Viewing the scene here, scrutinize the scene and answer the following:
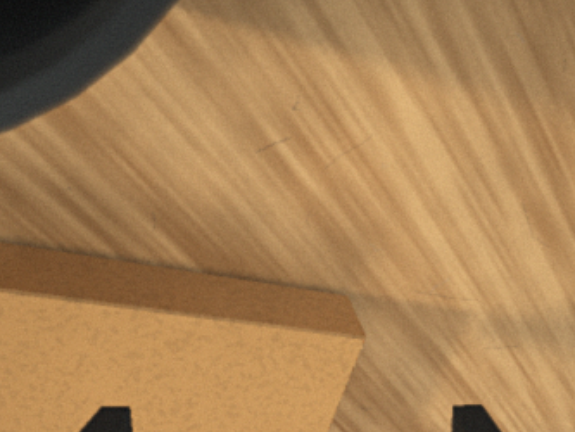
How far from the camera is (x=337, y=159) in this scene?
0.564ft

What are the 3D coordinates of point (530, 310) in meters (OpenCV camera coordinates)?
(0.095, 0.037, 0.210)

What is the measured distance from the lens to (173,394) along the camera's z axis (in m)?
0.17

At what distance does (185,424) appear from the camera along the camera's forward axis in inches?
6.86

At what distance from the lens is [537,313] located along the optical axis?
212 mm

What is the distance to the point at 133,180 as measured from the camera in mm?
165

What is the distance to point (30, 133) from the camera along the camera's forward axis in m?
0.15

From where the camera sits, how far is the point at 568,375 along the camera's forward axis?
22.9 cm

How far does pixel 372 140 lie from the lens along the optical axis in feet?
0.56
